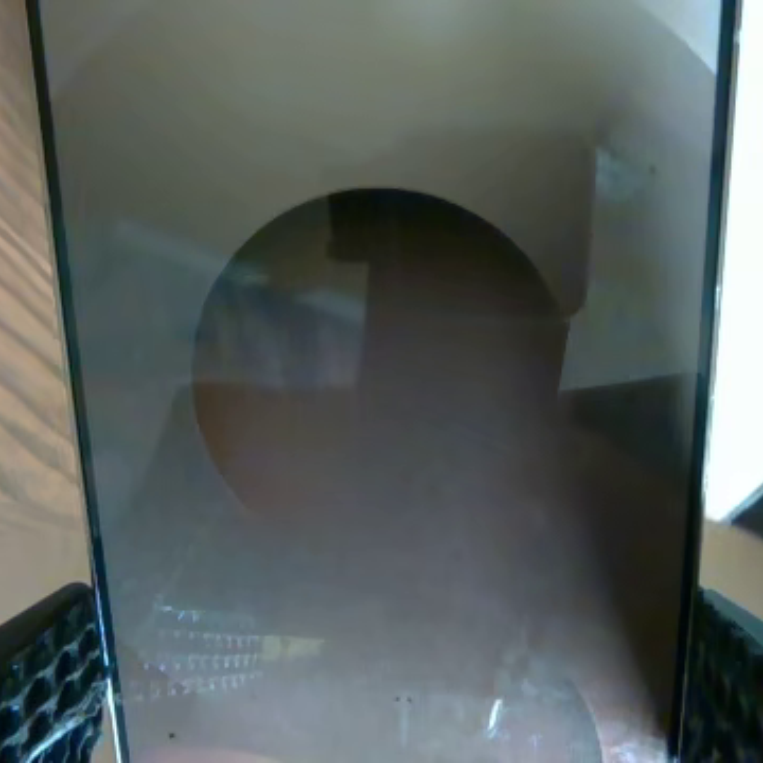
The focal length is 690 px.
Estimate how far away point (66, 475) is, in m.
0.33
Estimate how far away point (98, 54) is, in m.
0.08
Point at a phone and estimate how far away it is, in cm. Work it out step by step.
Pixel: (384, 189)
Endpoints: (73, 381), (706, 381)
Size in the image = 706 - 73 = 633 px
Actual size ≈ 7.9 cm
Distance = focal length × actual size / size in the image = 690 × 7.9 / 633 = 8.6 cm
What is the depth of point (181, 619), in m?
0.09
